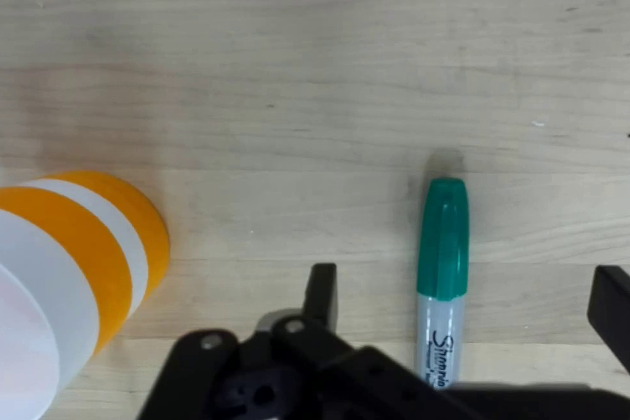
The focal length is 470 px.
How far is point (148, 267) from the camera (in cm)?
19.4
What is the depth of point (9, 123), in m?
0.198
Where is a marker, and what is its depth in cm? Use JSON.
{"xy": [443, 235], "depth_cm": 19.6}
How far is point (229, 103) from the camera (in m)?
0.194
